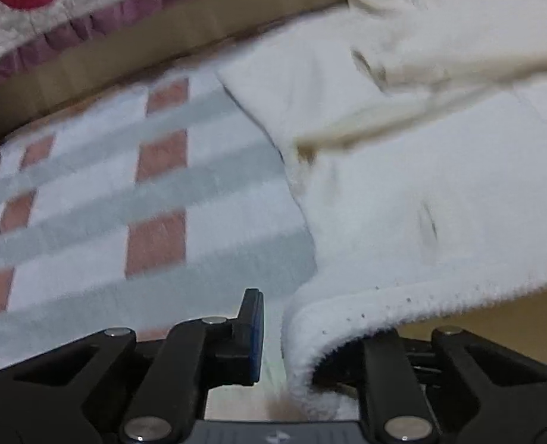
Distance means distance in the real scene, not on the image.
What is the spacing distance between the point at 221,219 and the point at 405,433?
379 millimetres

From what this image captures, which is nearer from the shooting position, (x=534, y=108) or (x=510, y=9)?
(x=534, y=108)

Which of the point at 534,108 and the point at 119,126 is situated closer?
the point at 534,108

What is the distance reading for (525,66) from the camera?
0.399 m

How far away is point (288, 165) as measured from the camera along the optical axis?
0.437 m

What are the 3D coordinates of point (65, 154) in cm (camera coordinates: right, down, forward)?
(-31.3, -9.9, 61.0)

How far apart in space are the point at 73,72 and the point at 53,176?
216 millimetres

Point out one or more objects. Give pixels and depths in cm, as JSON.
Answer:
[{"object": "checked bed", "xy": [128, 210], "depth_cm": 48.5}, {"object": "plush cream robe", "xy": [479, 162], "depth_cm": 35.9}]

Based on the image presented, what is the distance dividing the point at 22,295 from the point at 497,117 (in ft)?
1.798

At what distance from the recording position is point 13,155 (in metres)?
0.671

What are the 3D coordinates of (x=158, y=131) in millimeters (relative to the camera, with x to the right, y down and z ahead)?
(-151, -118, 562)

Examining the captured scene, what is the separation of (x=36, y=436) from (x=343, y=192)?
0.356 meters

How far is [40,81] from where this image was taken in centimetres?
68.2

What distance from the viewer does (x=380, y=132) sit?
0.422m

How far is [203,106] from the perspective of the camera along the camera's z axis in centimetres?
56.4

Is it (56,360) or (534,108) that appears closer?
(56,360)

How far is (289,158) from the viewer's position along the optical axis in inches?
17.26

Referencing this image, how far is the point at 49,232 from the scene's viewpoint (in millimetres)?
509
